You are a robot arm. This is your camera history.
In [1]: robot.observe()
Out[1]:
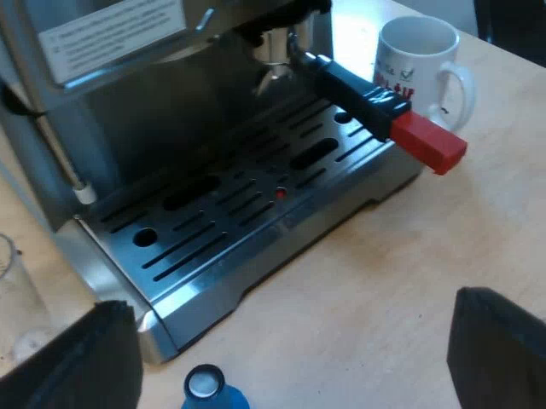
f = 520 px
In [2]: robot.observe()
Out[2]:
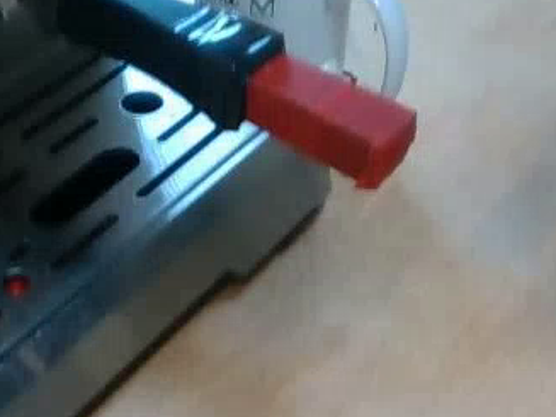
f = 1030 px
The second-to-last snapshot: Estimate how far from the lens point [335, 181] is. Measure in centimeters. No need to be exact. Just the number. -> 45
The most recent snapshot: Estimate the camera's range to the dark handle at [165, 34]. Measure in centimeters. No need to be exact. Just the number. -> 30
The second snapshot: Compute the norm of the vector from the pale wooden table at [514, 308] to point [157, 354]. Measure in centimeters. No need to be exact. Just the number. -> 16
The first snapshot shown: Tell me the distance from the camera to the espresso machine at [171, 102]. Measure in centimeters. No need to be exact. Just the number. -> 43
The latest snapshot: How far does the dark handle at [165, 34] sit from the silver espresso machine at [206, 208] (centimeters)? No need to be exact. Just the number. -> 12
